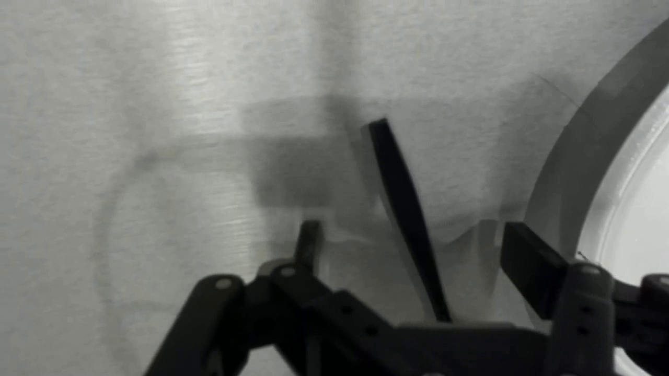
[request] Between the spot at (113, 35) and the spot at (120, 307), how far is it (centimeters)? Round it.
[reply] It's about 12 cm.
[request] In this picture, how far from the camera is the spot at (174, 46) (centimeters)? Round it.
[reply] Looks like 13 cm.
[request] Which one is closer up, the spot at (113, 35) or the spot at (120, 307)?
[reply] The nearer one is the spot at (113, 35).
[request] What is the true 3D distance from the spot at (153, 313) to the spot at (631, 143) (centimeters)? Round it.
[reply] I get 20 cm.
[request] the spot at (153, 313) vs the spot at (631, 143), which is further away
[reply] The spot at (153, 313), by depth.
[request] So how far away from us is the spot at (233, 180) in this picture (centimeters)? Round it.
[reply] 15 cm.
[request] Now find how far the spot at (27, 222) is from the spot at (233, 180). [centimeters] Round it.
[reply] Somewhere around 8 cm.
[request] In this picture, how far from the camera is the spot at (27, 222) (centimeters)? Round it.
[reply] Roughly 15 cm.
